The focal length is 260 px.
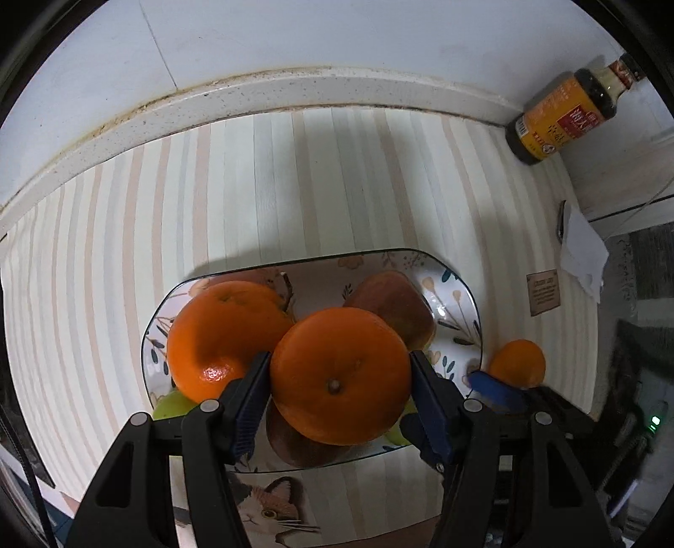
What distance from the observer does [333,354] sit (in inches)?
3.88

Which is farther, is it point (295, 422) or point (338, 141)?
point (338, 141)

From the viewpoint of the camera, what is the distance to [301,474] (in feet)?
0.623

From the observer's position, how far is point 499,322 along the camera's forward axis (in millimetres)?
229

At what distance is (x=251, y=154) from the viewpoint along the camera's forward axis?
204mm

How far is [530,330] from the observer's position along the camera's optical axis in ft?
0.775

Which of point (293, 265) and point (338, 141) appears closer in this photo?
point (293, 265)

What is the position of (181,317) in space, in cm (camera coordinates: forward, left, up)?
(12.3, 8.7, -1.7)

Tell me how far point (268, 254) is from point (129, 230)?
14.7 cm

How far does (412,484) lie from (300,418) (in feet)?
0.682

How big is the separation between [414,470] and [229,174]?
1.098 ft

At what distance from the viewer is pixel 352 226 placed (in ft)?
0.700

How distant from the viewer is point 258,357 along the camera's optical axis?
0.106 m

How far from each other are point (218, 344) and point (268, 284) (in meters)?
0.071

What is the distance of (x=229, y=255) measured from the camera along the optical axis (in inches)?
7.75

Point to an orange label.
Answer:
(565, 113)

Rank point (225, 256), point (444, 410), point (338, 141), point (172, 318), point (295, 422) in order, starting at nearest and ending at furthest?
1. point (444, 410)
2. point (295, 422)
3. point (172, 318)
4. point (225, 256)
5. point (338, 141)

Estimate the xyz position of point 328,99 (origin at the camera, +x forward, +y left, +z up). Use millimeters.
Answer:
(211, 11, 189)

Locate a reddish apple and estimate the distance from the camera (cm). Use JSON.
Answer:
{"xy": [396, 304], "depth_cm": 14.2}
